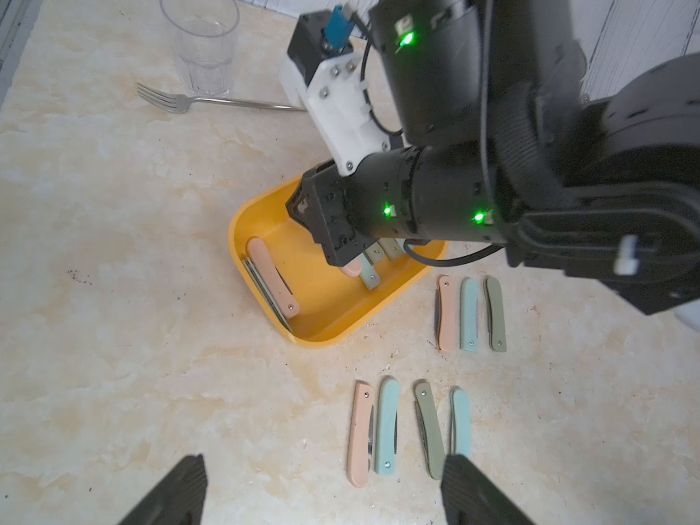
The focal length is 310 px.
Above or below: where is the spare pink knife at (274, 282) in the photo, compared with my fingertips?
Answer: In the photo, the spare pink knife at (274, 282) is above the fingertips.
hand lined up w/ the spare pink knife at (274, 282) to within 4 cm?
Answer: No
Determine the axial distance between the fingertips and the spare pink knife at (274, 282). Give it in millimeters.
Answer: 252 mm forward.
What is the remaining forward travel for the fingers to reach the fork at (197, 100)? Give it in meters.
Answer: Around 0.402 m to go.
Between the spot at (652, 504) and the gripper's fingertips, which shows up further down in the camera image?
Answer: The spot at (652, 504) is further down in the camera image.
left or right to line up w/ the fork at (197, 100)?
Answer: Confirmed: left.
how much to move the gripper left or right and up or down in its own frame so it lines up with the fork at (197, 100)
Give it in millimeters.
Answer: Move 150 mm left and 102 mm up.
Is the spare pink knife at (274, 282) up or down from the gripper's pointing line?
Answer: Shift down.
